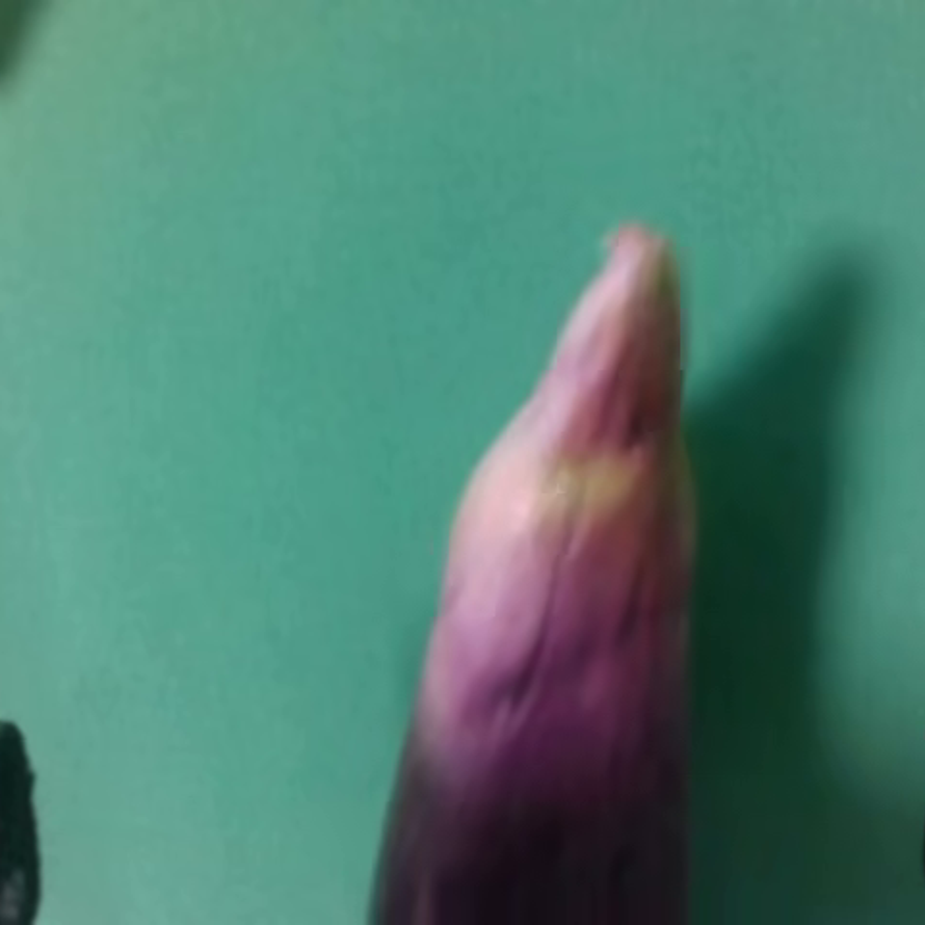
Q: Figure out the distance from the fingertips to the eggplant at [538, 810].
A: 0.3 inches
